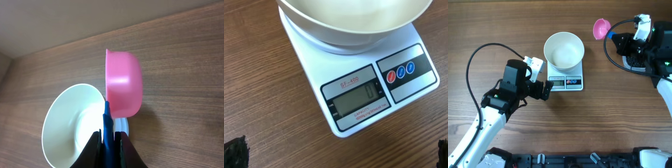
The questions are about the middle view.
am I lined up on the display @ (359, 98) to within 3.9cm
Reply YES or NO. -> NO
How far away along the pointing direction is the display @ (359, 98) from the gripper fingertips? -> 12.6cm
